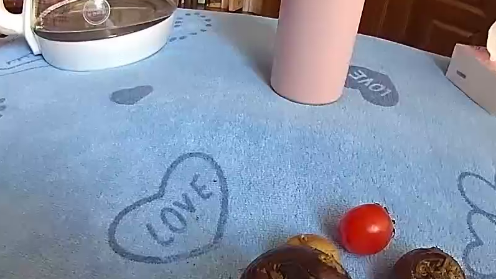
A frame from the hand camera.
With sorted(objs, key=lambda o: -o.x), would the red tomato at pixel [364, 226] appear before or after a detection at the image's centre column?
Answer: Before
Hooking the red tomato at pixel [364, 226] and towing it leftward across the picture would take it which way, toward the centre or away from the centre?
Answer: Toward the centre
